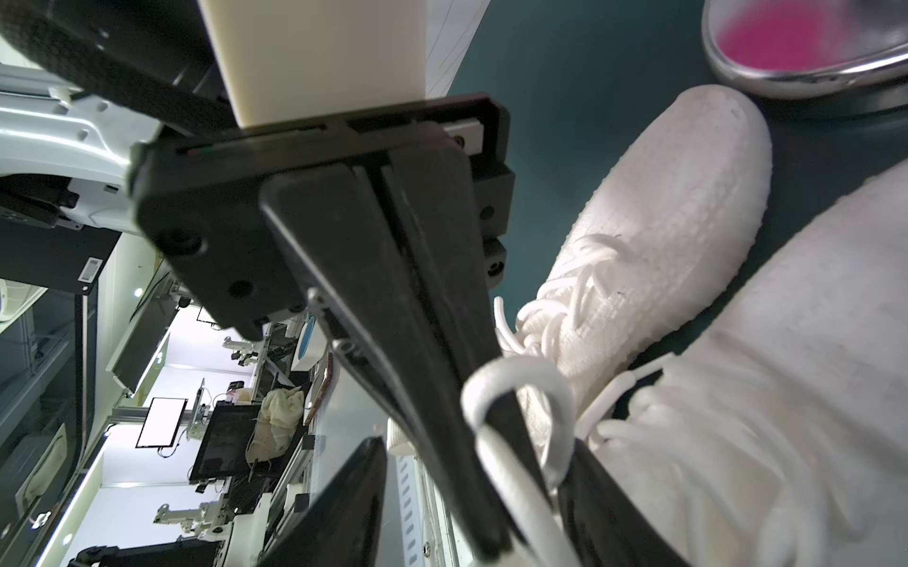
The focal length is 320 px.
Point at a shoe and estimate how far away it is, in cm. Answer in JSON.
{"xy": [660, 239], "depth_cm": 14.9}
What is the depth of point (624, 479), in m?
0.106
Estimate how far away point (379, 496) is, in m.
0.094
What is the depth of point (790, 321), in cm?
10.3
